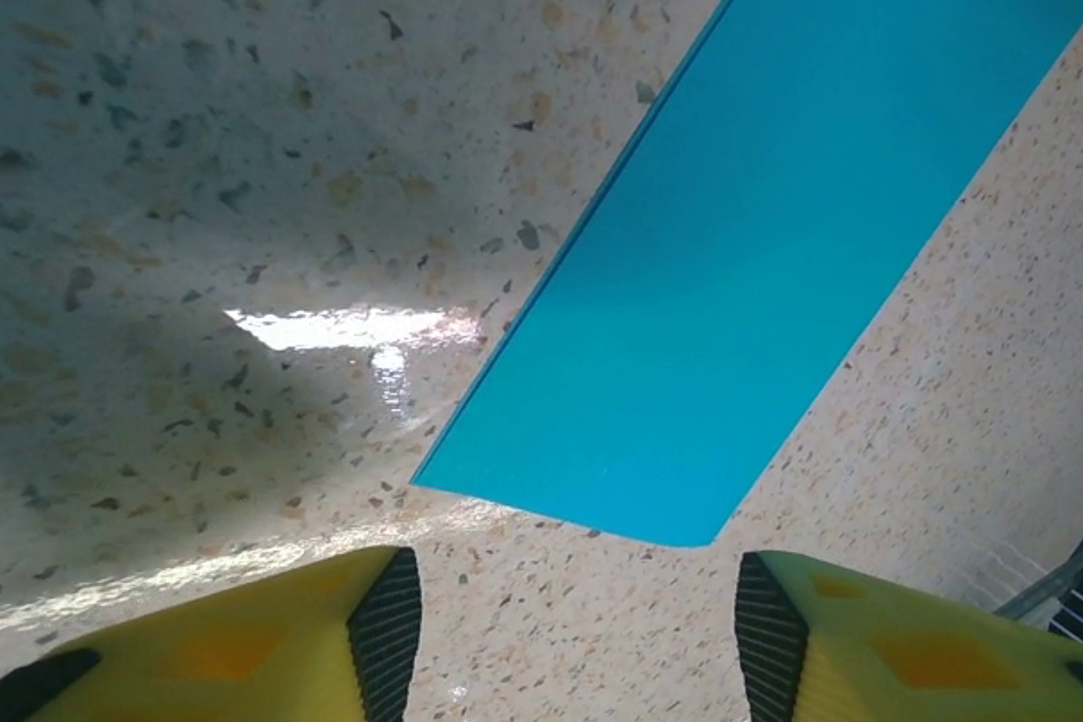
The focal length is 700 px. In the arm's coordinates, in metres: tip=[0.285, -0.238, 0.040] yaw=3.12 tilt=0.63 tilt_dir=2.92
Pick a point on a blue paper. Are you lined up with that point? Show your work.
Blue paper: pixel (887, 29)
Going straight down, the gripper lands at: (469, 447)
Offset right in the image ~ 0.088 m
Offset up in the image ~ 0.055 m
Image right, in the arm's axes = (cos(yaw), sin(yaw)) = (cos(3.12), sin(3.12)) = (-1.000, 0.022)
Image up, in the arm's axes = (-sin(yaw), cos(yaw)) = (-0.022, -1.000)
Move = offset right * image right + offset up * image up = 0.088 * (-1.000, 0.022) + 0.055 * (-0.022, -1.000) = (-0.089, -0.053) m
Goal = tip + move = (0.285, -0.238) + (-0.089, -0.053) = (0.196, -0.291) m
Length of the move = sqrt((-0.089)**2 + (-0.053)**2) = 0.104 m
Lined up (within 0.02 m)? 0.104 >= 0.02, so no
